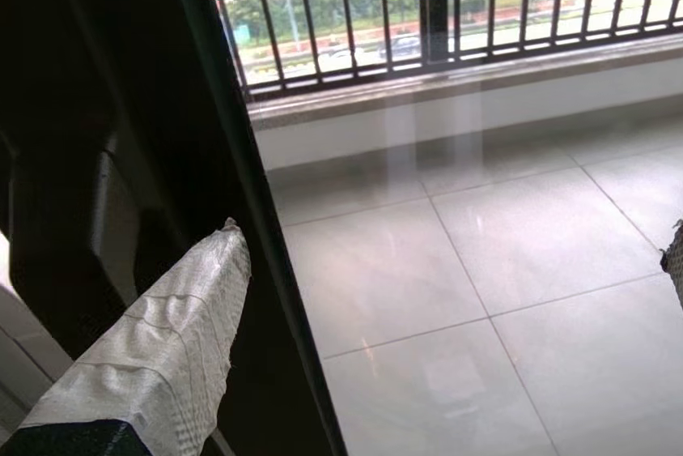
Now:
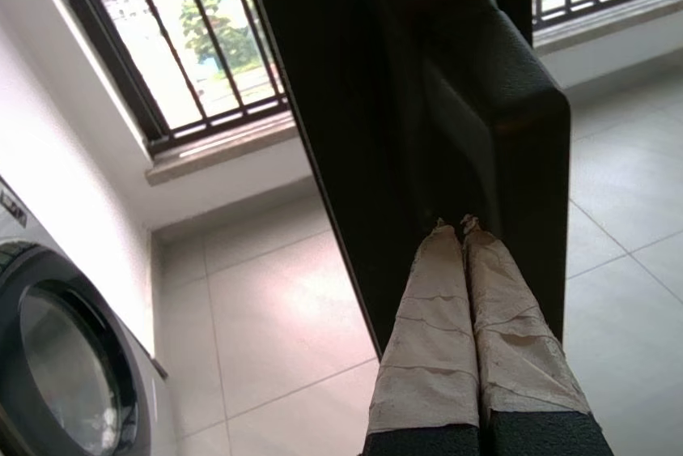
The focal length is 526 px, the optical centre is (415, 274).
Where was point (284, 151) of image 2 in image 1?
[349, 124]
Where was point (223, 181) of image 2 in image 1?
[286, 144]
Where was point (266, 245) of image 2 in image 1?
[321, 211]
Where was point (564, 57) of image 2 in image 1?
[631, 74]
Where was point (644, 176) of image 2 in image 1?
out of view
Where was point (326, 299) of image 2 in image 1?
[377, 271]
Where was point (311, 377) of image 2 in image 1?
[358, 342]
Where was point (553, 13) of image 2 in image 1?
[626, 31]
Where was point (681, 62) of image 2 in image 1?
out of view
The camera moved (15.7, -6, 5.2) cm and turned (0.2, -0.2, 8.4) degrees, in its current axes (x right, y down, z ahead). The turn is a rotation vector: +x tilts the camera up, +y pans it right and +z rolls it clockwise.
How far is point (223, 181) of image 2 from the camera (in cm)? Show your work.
Same point in image 1: (286, 144)
Lens distortion: small
Without the rotation = (286, 144) rotated by (-0.2, 0.2, -8.4) degrees = (271, 166)
Disparity in x = 271 − 223 = 48 px
Pixels from centre = 271 − 415 = -144 px
Depth = (focal length × move right − pixels from centre × move ahead) / disparity = (526 × 15.7 − (-144) × 5.2) / 48 = (8258.2 − (-748.8)) / 48 = 9007 / 48 = 187.6 cm
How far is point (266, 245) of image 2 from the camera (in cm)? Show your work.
Same point in image 1: (321, 211)
Lens distortion: small
Without the rotation = (321, 211) rotated by (-0.2, 0.2, -8.4) degrees = (315, 227)
Disparity in x = 315 − 266 = 49 px
Pixels from centre = 315 − 415 = -100 px
Depth = (focal length × move right − pixels from centre × move ahead) / disparity = (526 × 15.7 − (-100) × 5.2) / 49 = (8258.2 − (-520)) / 49 = 8778.2 / 49 = 179.1 cm
